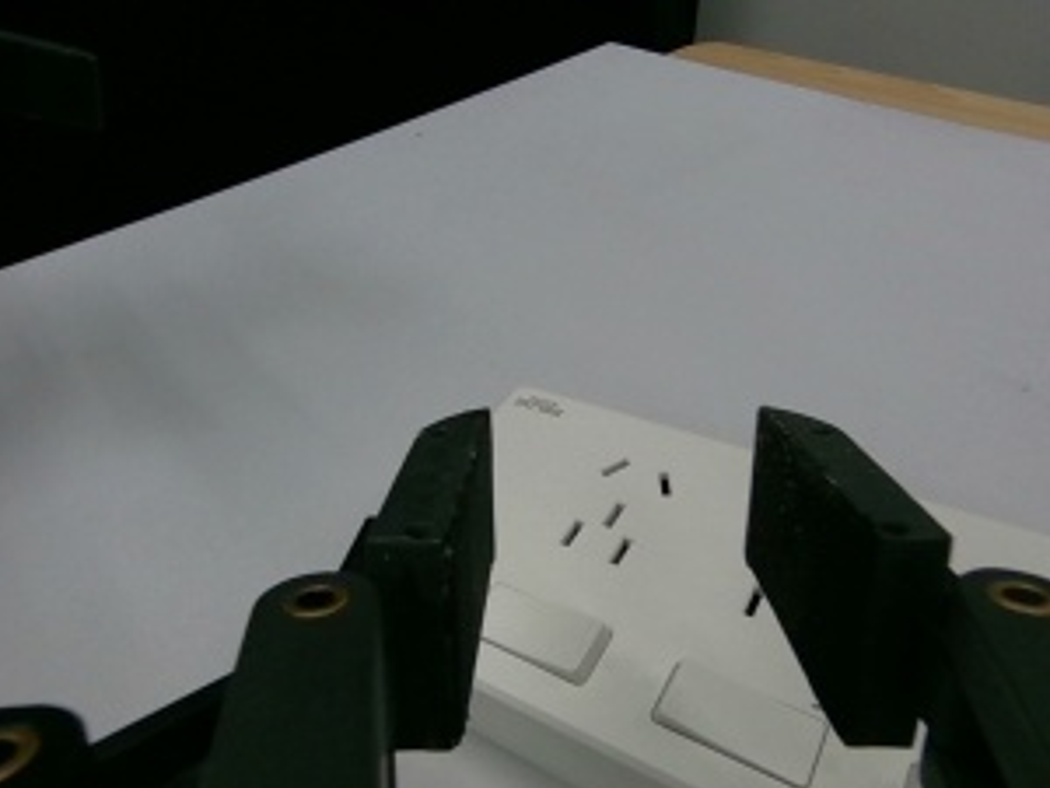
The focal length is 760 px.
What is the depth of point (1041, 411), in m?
0.22
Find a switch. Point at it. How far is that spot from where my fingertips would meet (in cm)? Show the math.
Where the fingertips would meet: pixel (619, 464), depth ≈ 11.2 cm
Switch: pixel (712, 709), depth ≈ 14.2 cm
Ahead = object depth − fingertip depth = 14.2 − 11.2 = 3.0 cm
Right of the fingertips ≈ 2.0 cm
Down from the fingertips ≈ 4.7 cm
Distance = √(ahead² + right² + down²) = √(3.0² + 2.0² + 4.7²) = 5.9 cm
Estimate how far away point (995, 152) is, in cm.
35.4
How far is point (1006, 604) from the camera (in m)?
0.07
